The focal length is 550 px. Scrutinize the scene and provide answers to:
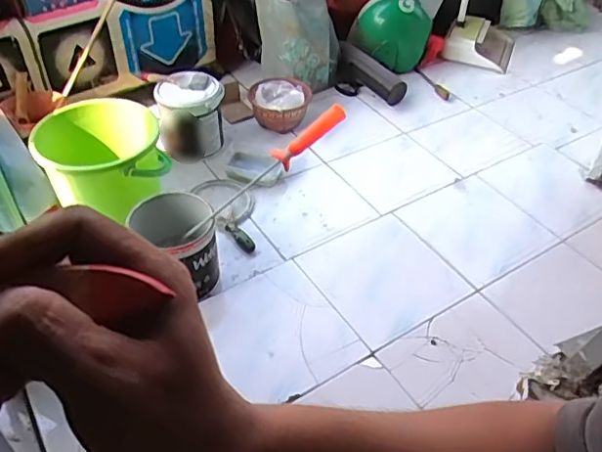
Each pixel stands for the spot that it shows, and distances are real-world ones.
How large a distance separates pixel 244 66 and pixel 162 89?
463 millimetres

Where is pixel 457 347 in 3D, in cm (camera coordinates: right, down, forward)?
(31.2, 24.2, 109.1)

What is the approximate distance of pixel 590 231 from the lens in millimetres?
1368

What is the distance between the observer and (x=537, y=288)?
122.2cm

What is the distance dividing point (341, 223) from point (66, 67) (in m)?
0.959

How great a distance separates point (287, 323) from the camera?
3.692ft

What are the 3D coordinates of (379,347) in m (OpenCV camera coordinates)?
(0.155, 0.240, 1.084)

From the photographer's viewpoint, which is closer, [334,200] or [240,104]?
[334,200]

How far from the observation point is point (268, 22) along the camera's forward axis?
1.830 meters

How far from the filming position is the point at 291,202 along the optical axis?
1473 millimetres

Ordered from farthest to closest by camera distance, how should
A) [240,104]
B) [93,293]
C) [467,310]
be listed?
[240,104]
[467,310]
[93,293]

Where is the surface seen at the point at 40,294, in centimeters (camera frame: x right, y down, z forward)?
(-8.4, 2.2, 17.7)

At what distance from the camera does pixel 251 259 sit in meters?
1.297

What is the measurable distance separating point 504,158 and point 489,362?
71.9 cm

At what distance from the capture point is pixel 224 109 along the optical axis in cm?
179.5

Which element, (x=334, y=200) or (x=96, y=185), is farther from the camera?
(x=334, y=200)

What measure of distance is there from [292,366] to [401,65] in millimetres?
1440

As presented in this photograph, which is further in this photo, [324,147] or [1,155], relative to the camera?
[324,147]

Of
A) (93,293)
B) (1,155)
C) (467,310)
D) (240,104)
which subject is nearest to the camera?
(93,293)

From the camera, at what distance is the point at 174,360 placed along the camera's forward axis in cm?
19.3

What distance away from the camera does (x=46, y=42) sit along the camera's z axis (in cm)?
158.8

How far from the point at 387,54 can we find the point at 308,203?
0.929m

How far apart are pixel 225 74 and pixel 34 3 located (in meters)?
0.679
